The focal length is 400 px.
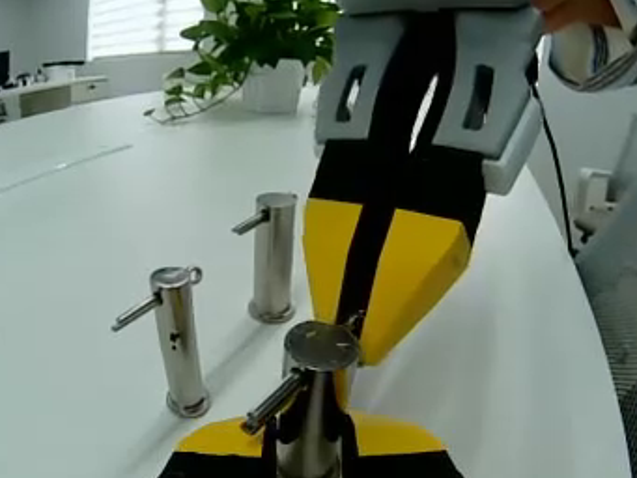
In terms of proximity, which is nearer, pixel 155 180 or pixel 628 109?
pixel 155 180

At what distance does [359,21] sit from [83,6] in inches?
183.50

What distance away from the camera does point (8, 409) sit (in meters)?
0.12

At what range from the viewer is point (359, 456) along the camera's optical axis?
0.08 metres

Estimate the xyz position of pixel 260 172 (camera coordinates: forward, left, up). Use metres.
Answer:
(0.443, 0.065, 0.076)

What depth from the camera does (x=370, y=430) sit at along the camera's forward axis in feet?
0.32

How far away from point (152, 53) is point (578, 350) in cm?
369.0

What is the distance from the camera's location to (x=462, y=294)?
249 mm

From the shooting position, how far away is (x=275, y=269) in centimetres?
19.4

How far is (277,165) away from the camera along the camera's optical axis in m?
0.48

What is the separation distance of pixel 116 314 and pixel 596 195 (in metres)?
2.03

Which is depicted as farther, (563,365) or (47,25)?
(47,25)

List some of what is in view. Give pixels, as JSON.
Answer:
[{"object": "cotter pin", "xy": [273, 400]}]

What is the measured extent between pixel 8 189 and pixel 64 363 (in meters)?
0.32

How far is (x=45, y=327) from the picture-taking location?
0.564 ft

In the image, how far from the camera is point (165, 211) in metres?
0.32

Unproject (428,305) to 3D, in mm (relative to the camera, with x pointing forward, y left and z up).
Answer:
(109, -31, -19)

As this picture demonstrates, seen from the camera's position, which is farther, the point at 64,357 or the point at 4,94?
the point at 4,94
